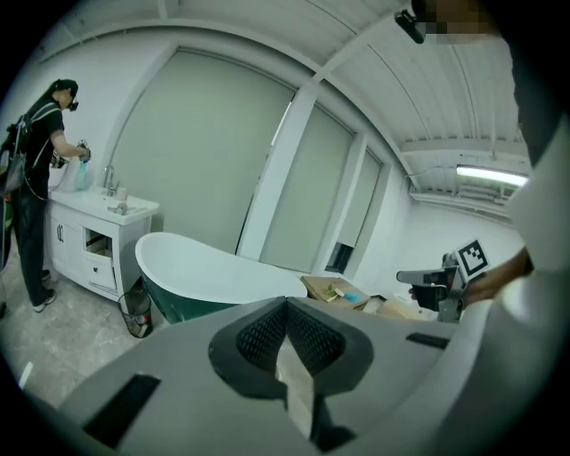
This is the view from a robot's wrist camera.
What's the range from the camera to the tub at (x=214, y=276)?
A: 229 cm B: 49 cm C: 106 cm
C
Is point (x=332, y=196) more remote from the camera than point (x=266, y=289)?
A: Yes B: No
A
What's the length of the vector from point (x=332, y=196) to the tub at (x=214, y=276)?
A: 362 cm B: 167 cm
B
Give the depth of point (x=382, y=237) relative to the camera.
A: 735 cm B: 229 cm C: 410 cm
B
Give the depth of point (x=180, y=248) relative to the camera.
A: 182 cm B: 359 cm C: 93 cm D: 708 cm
C
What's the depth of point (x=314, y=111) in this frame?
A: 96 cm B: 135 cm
B
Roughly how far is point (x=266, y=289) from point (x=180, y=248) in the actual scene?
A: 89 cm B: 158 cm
A
